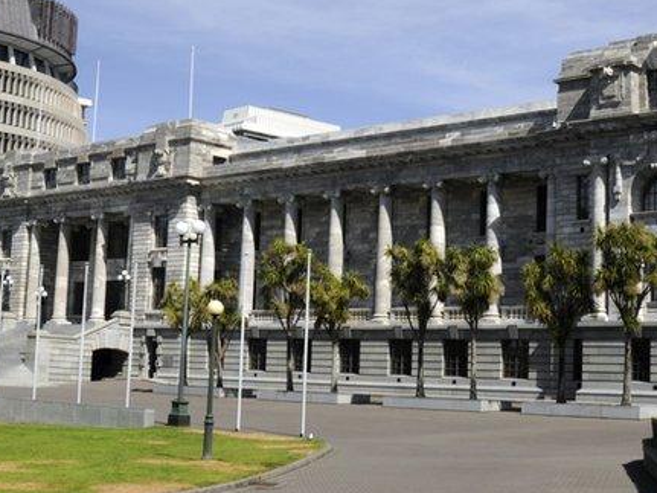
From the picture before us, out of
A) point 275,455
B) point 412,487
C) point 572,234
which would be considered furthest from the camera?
point 572,234

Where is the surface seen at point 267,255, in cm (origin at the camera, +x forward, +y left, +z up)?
(7757, 398, -59)

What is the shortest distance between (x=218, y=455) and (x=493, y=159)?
150 ft

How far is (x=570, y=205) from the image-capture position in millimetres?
70256

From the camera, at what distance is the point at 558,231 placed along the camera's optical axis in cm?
7074

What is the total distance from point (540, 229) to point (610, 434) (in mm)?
29783

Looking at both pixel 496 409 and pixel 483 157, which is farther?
pixel 483 157

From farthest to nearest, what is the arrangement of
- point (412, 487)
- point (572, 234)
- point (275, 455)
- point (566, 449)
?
1. point (572, 234)
2. point (566, 449)
3. point (275, 455)
4. point (412, 487)

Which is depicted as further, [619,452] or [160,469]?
[619,452]

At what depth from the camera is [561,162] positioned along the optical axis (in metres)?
71.0

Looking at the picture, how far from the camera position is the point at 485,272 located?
64585 millimetres

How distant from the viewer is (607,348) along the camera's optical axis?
65947 millimetres

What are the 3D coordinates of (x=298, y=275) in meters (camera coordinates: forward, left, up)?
(72.69, 1.87, -1.75)

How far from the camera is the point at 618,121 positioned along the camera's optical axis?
2640 inches

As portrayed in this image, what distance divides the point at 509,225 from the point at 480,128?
21.1ft

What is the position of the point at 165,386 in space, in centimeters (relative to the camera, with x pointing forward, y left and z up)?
(7990, 1094, -939)

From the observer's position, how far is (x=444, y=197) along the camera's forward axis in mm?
79191

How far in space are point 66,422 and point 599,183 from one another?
3530cm

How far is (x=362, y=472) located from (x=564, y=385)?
38454 millimetres

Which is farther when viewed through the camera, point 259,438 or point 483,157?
point 483,157

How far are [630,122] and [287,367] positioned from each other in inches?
1049

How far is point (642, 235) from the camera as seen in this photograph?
5842 cm

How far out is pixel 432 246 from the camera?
2581 inches
